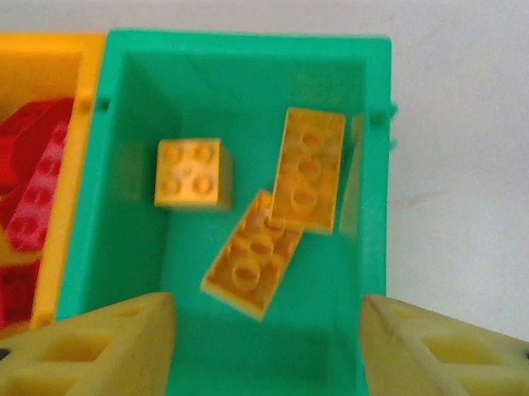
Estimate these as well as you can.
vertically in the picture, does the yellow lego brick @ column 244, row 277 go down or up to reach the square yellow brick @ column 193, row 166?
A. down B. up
B. up
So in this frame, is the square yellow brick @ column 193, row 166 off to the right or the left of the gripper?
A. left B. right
A. left
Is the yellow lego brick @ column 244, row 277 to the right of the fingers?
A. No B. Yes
A. No
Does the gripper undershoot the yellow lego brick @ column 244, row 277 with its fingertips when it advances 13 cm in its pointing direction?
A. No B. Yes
A. No
